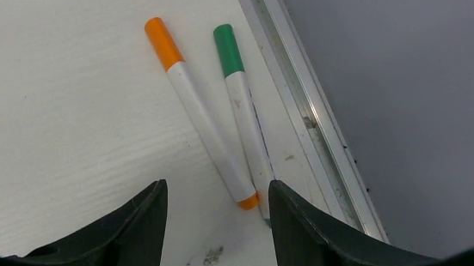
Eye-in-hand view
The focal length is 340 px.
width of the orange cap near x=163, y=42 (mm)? In reality, the orange cap near x=163, y=42 is 12 millimeters wide.
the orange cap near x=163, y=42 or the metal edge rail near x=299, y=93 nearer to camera Checking the orange cap near x=163, y=42 against the metal edge rail near x=299, y=93, the one with less depth is the orange cap.
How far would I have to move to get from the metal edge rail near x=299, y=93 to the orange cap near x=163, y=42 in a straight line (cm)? The distance of the metal edge rail near x=299, y=93 from the orange cap near x=163, y=42 is about 10.0 centimeters.
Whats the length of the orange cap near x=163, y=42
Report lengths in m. Along its longest axis, the orange cap near x=163, y=42 measures 0.031 meters.
